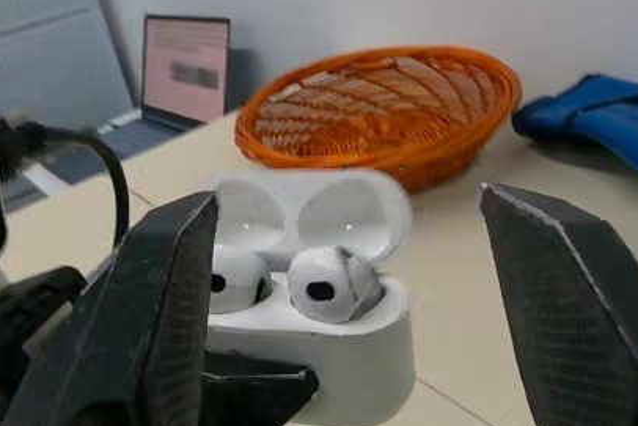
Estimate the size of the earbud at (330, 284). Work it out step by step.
True span ≈ 1.9 cm
Edges: (289, 289), (378, 279)
Span in pixels = sqrt((378 - 289)^2 + (289 - 279)^2) = 90 px
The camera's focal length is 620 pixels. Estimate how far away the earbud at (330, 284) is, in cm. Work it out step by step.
Depth = focal length * true span / span in pixels = 620 * 1.9 / 90 = 13.1 cm
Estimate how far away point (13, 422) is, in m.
0.061
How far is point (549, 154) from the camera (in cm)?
58.2
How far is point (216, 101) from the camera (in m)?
1.072
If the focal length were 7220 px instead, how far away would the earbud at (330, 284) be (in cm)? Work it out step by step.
Depth = focal length * true span / span in pixels = 7220 * 1.9 / 90 = 152.4 cm
